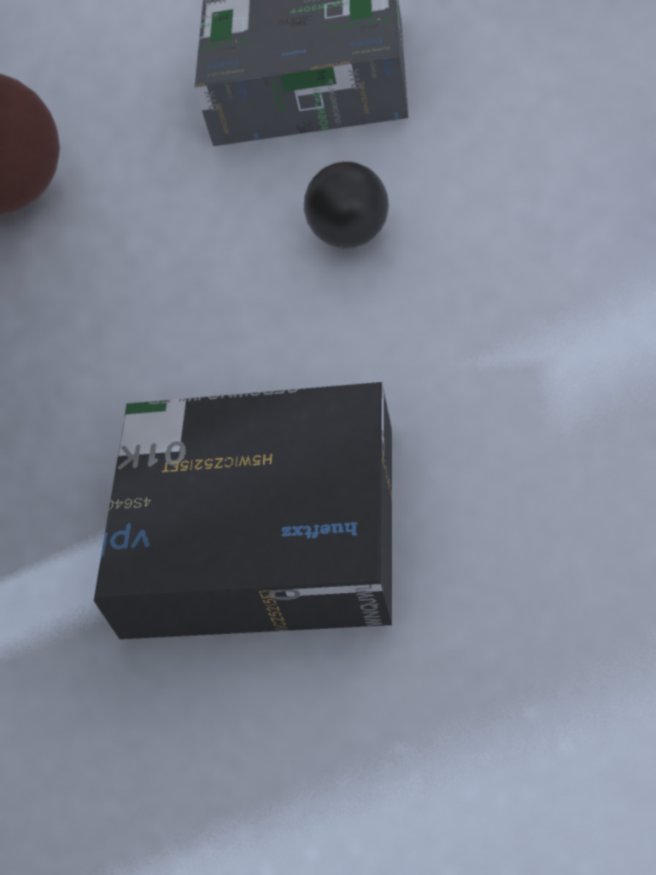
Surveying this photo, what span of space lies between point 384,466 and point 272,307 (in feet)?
0.33

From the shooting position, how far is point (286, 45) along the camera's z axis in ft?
1.59

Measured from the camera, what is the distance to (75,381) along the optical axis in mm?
437

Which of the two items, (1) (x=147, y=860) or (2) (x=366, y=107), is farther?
(2) (x=366, y=107)

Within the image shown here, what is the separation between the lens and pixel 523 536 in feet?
1.20

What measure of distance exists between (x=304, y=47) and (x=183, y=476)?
0.20m

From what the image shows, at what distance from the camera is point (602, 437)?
15.08 inches

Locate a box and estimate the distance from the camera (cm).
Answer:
(298, 67), 47.4 cm

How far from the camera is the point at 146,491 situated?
368mm

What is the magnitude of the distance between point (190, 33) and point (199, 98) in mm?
89

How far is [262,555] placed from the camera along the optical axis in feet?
1.14

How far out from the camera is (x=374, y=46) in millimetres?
474

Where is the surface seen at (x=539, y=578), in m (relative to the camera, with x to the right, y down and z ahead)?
(0.063, 0.042, 0.357)

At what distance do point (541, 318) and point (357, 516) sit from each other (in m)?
0.11

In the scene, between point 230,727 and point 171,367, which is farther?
point 171,367

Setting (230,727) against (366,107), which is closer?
(230,727)

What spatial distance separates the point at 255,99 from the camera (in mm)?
484

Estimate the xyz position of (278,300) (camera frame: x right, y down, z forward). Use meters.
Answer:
(-0.019, -0.051, 0.444)
